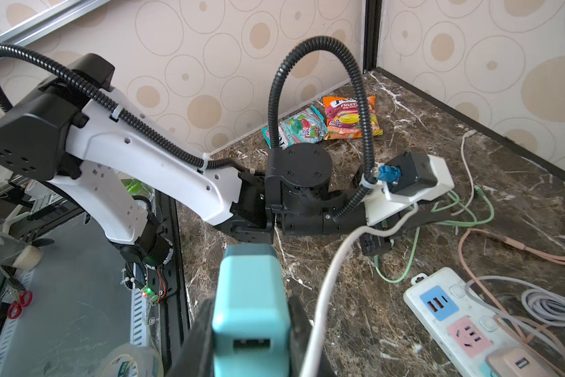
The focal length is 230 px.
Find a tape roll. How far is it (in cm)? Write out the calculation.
Location: (112, 370)
Edge pixels: (99, 365), (161, 365)
Span in the image = 161 - 99 = 62 px
Actual span ≈ 10.9 cm
Depth = focal length · actual span / span in the image = 230 · 10.9 / 62 = 40.4 cm
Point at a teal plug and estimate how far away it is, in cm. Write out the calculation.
Location: (251, 322)
Edge pixels: (213, 315), (289, 315)
Span in the image = 289 - 213 = 76 px
Actual span ≈ 2.5 cm
Depth = focal length · actual span / span in the image = 230 · 2.5 / 76 = 7.6 cm
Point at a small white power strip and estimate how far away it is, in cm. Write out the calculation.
Location: (461, 324)
Edge pixels: (440, 346), (487, 309)
Span in the image = √((487 - 440)² + (346 - 309)²) = 60 px
Actual span ≈ 7.9 cm
Depth = focal length · actual span / span in the image = 230 · 7.9 / 60 = 30.3 cm
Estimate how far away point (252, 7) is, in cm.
56.4
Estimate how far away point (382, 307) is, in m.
0.367
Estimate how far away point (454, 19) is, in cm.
48.3
